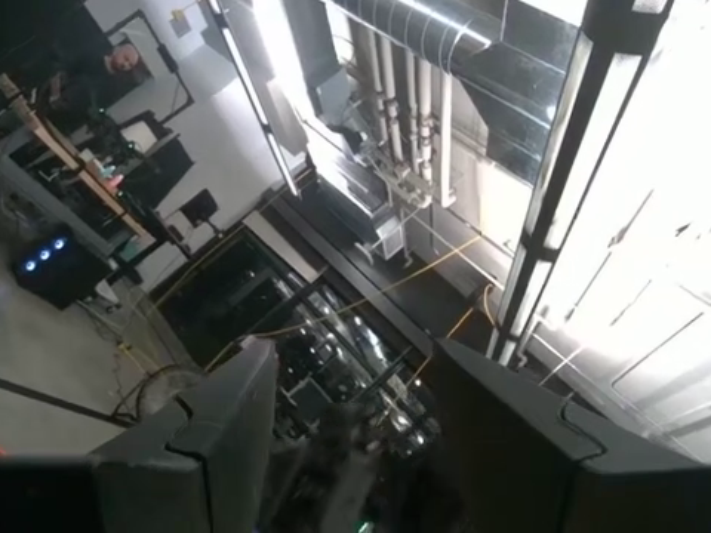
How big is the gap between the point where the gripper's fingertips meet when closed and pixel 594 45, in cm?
172.2

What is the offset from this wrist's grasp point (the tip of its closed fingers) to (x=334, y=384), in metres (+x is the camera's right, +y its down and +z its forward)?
(-0.234, 1.210, 4.893)

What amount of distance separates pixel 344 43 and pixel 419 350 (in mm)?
3075

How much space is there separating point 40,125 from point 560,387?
5085mm

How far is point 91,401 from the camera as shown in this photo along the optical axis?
2.798 m

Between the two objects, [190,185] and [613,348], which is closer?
[613,348]

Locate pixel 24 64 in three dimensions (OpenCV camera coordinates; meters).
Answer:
(-2.501, -1.531, 3.428)

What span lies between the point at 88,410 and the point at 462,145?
3.113m

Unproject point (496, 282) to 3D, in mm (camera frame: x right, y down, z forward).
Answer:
(1339, 150, 4689)

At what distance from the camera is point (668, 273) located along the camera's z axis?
297.5 centimetres

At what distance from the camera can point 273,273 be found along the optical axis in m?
5.481

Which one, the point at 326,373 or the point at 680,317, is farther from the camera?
the point at 326,373

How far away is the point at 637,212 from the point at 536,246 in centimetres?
84.1

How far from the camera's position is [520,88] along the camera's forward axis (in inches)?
88.61

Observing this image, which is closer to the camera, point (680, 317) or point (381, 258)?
point (680, 317)

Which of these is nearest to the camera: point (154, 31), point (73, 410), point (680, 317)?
point (73, 410)

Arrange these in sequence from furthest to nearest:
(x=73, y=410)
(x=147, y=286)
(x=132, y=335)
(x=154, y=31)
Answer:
(x=147, y=286) → (x=132, y=335) → (x=154, y=31) → (x=73, y=410)

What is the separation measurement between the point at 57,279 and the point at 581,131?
10.870ft

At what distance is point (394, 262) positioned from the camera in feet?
18.262

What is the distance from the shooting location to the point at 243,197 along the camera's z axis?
17.559ft

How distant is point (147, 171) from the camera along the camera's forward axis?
152.38 inches

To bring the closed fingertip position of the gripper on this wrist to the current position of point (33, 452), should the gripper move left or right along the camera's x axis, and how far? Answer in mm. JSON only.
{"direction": "left", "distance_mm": 1404}

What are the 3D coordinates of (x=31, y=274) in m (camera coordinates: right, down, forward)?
(-2.215, 0.055, 3.106)

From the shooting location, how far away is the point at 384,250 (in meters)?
5.453

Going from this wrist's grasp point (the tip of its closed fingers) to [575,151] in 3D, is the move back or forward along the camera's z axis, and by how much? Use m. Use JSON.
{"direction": "forward", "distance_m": 1.707}

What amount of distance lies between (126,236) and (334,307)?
238.2 centimetres

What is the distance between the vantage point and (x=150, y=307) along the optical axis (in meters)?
5.301
